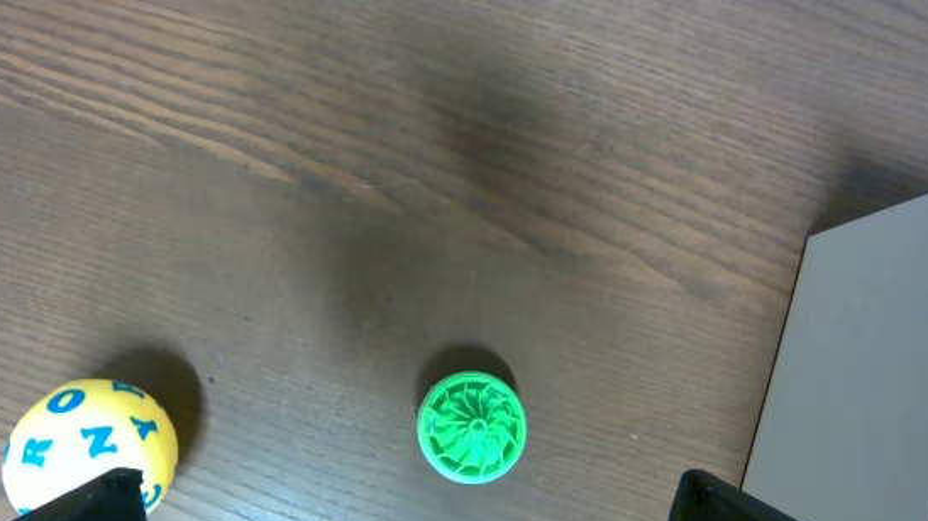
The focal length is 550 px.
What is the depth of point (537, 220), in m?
0.303
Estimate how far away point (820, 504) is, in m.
0.227
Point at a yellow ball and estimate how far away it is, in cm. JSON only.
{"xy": [90, 444], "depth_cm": 21.2}
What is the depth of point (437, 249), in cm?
29.7
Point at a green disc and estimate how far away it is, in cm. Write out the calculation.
Pixel: (471, 425)
Opposite edges: (472, 371), (472, 484)
Span in pixels = 484 - 371 = 113 px
Actual span ≈ 5.2 cm
Depth = focal length · actual span / span in pixels = 550 · 5.2 / 113 = 25.3 cm
